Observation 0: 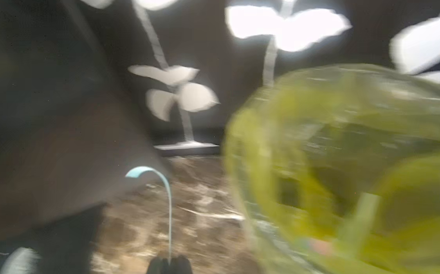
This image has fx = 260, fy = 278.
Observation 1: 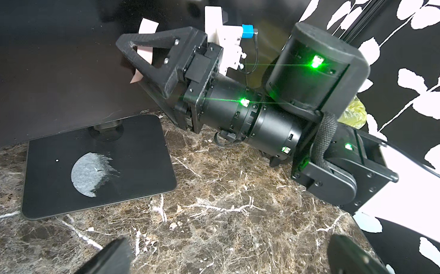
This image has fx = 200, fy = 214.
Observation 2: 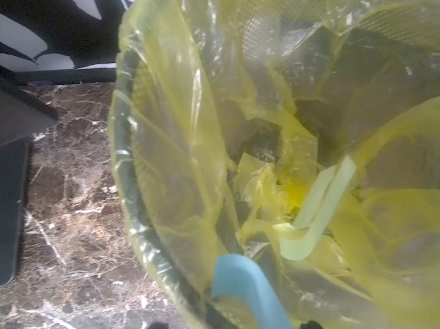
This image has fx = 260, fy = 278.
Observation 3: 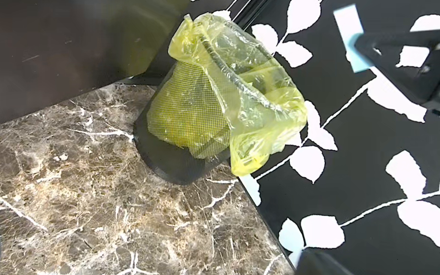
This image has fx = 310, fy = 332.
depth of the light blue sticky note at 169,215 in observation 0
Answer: 0.545m
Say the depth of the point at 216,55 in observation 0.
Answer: 0.451m
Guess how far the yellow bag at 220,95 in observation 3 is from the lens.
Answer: 0.506m
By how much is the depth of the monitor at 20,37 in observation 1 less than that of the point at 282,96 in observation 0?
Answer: 0.182m
